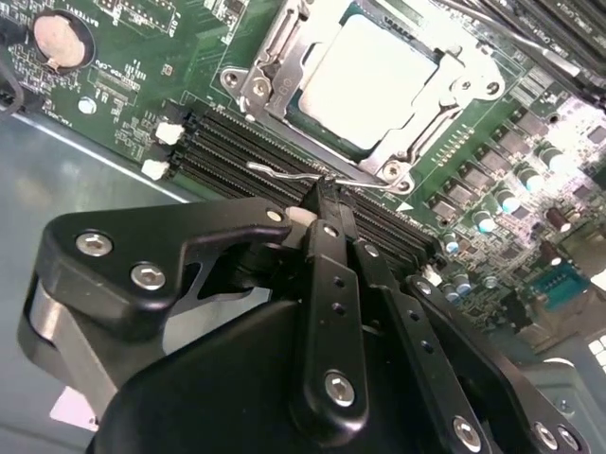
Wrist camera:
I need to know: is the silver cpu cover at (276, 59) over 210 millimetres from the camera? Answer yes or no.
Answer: no
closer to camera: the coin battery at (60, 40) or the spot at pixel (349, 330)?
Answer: the spot at pixel (349, 330)
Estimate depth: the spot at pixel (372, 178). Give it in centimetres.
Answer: 18.0 centimetres
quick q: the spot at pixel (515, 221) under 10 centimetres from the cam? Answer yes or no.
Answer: no
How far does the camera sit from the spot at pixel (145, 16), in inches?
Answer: 5.8 inches
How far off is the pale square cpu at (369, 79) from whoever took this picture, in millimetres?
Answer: 149 millimetres
